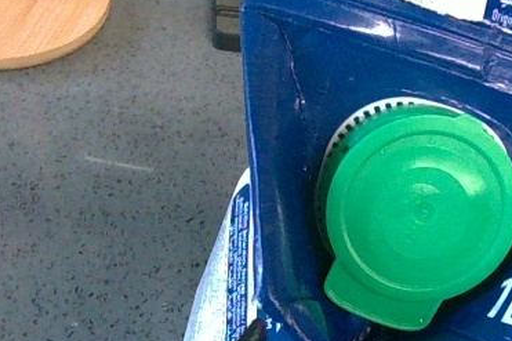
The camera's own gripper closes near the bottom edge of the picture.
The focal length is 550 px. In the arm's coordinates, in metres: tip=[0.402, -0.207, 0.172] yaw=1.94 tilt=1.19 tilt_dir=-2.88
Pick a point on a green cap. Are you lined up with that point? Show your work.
Green cap: pixel (421, 213)
Where the gripper would land, going straight down: (352, 325)
Error right in the picture ≈ -0.001 m
Error up in the picture ≈ 0.003 m
Picture right, in the arm's axes = (cos(yaw), sin(yaw)) = (cos(1.94), sin(1.94)) = (-0.361, 0.933)
Picture up, in the arm's axes = (-sin(yaw), cos(yaw)) = (-0.933, -0.361)
Move = error right × picture right + error up × picture up = -0.001 × (-0.361, 0.933) + 0.003 × (-0.933, -0.361) = (-0.002, -0.002) m
Target = tip + move = (0.402, -0.207) + (-0.002, -0.002) = (0.400, -0.209) m
Distance to move = √((-0.002)² + (-0.002)²) = 0.003 m
Lined up (within 0.02 m)? 0.003 < 0.02, so yes
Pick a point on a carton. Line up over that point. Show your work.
Carton: pixel (416, 90)
Where the gripper would land, going straight down: (352, 325)
Error right in the picture ≈ -0.004 m
Error up in the picture ≈ 0.019 m
Picture right, in the arm's axes = (cos(yaw), sin(yaw)) = (cos(1.94), sin(1.94)) = (-0.361, 0.933)
Picture up, in the arm's axes = (-sin(yaw), cos(yaw)) = (-0.933, -0.361)
Move = error right × picture right + error up × picture up = -0.004 × (-0.361, 0.933) + 0.019 × (-0.933, -0.361) = (-0.016, -0.011) m
Target = tip + move = (0.402, -0.207) + (-0.016, -0.011) = (0.386, -0.218) m
Distance to move = √((-0.016)² + (-0.011)²) = 0.019 m
Lined up to begin with (within 0.02 m)? 0.019 < 0.02, so yes
